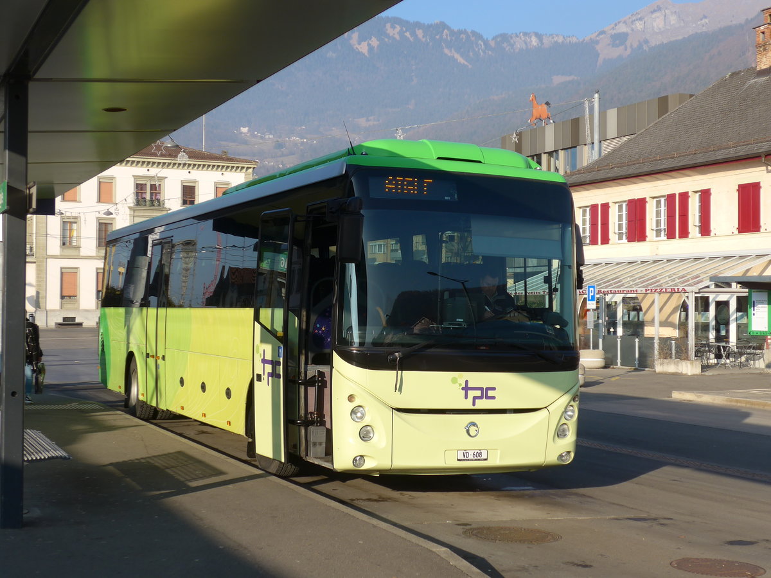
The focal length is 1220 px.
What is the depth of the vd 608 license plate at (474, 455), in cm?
1113.0
